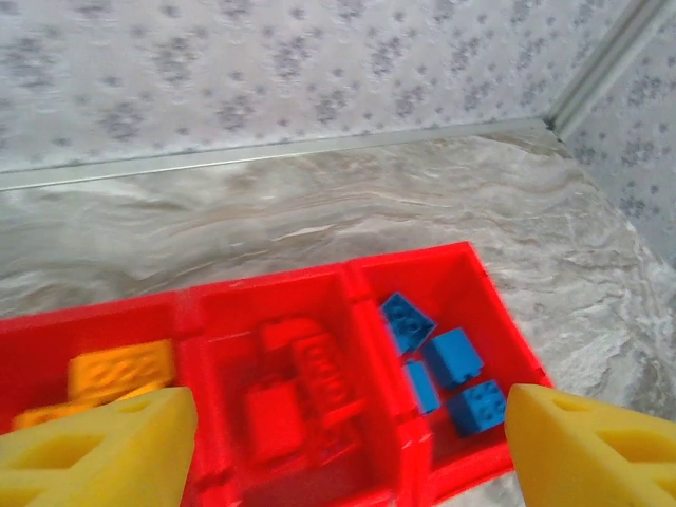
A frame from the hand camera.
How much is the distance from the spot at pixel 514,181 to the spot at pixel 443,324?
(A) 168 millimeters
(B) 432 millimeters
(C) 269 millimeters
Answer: (C)
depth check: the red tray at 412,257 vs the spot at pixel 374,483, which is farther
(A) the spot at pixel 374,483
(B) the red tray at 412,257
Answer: (B)
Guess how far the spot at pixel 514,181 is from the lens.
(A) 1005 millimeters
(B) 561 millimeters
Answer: (B)
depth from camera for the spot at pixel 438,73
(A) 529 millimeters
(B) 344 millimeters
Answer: (A)
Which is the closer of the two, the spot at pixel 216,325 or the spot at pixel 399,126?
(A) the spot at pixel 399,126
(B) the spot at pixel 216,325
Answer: (B)
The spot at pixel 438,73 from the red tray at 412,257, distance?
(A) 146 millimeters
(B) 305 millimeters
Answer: (B)
